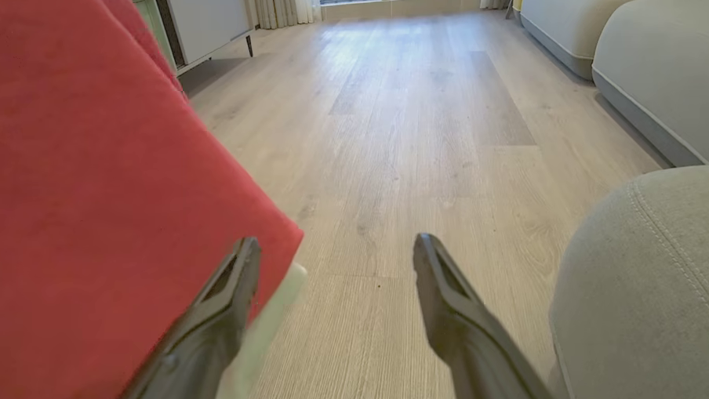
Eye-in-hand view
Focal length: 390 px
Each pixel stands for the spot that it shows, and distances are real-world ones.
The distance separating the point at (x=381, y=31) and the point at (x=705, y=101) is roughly 2.40 m.
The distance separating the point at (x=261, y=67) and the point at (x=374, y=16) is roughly 1.58 m.
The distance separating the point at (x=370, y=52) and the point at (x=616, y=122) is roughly 1.50 m.
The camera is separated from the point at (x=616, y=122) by 1.33 m.
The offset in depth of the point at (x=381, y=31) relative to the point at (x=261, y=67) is 0.59 m.
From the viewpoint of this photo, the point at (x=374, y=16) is 3.49 m away.
